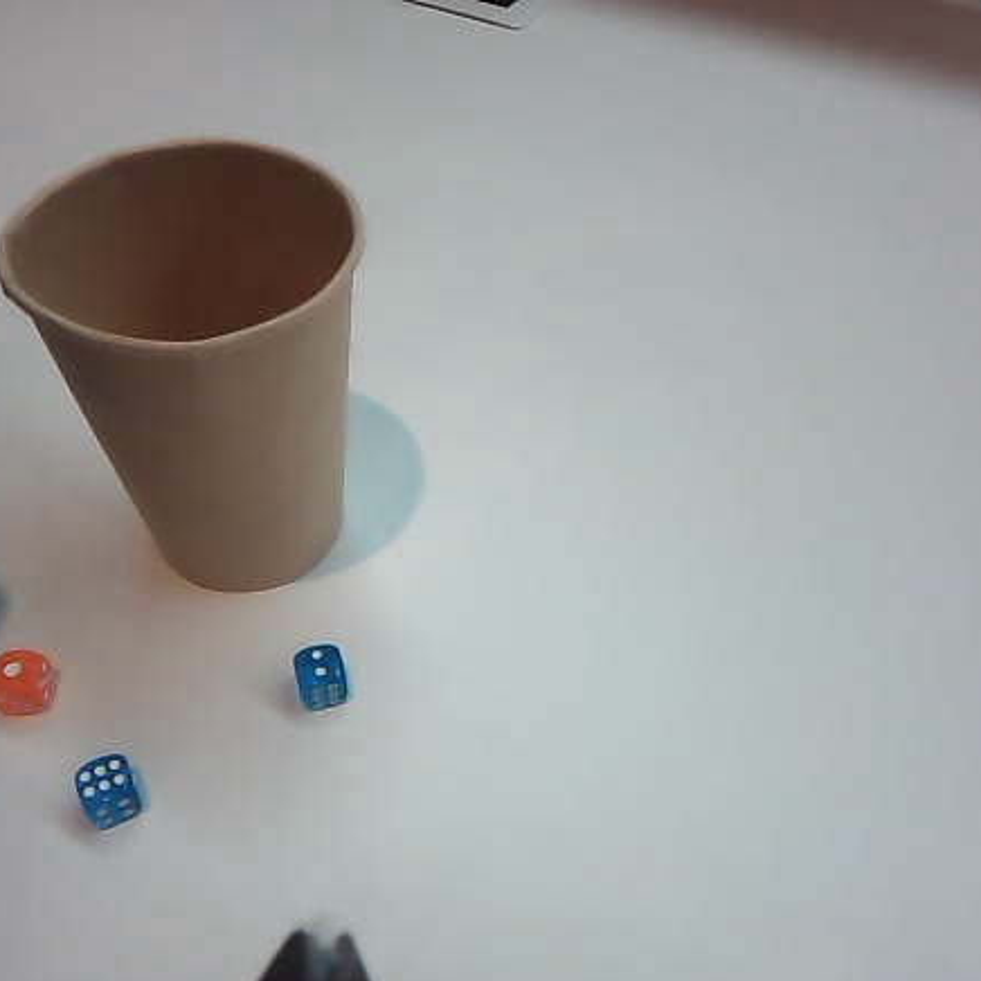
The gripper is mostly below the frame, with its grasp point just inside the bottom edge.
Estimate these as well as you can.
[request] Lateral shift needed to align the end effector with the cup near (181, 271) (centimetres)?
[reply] 5.4 cm left
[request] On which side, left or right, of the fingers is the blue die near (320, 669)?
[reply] Left
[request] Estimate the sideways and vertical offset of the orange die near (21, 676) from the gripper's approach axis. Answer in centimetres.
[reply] 8.8 cm left / 7.5 cm down
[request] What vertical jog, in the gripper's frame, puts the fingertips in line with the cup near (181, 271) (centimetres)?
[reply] 0.4 cm up
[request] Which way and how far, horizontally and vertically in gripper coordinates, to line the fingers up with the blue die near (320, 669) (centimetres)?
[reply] 1.6 cm left / 7.3 cm down
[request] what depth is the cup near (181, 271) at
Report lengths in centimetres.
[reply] Approx. 25.9 cm
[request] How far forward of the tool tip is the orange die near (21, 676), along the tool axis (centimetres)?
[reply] Approx. 12.8 cm
